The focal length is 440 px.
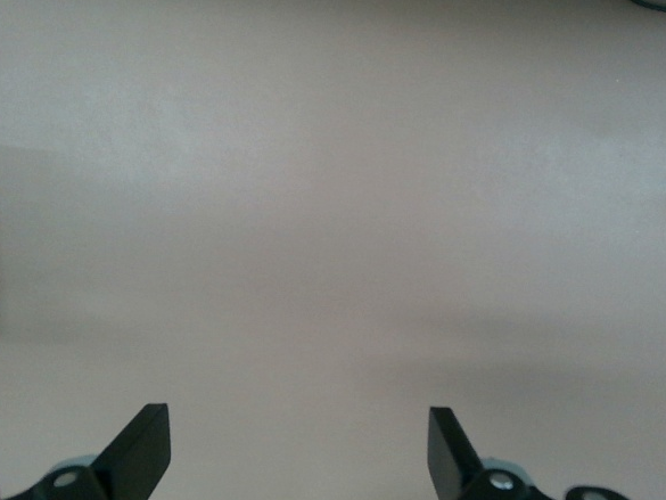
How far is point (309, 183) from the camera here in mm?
562

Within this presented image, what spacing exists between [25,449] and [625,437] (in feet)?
2.698

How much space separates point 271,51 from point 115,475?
0.531 m

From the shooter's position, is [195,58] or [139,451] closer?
[139,451]

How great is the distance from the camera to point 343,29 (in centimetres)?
54.5

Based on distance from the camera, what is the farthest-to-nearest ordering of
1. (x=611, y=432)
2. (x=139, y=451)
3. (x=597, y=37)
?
(x=611, y=432) → (x=597, y=37) → (x=139, y=451)

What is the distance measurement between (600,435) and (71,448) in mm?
725

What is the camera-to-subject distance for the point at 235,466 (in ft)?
1.960

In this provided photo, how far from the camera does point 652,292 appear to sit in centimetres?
57.3

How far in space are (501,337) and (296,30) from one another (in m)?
0.472

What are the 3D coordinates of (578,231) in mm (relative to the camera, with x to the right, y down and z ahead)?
(318, -23, 566)

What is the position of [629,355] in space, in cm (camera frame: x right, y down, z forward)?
(39.6, 14.2, 58.1)

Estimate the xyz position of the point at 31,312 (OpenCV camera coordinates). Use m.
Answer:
(-0.401, 0.083, 0.579)

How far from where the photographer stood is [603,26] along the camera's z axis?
54.3 cm

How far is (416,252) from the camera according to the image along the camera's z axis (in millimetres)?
570

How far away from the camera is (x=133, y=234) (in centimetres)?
56.9

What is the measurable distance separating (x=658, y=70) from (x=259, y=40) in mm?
499

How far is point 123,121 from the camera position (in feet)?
1.823

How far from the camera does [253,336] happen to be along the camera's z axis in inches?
22.86

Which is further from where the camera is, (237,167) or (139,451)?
(237,167)

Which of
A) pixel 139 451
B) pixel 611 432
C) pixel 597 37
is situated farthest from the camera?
pixel 611 432

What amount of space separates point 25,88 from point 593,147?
722 mm

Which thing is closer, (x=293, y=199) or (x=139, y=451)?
(x=139, y=451)
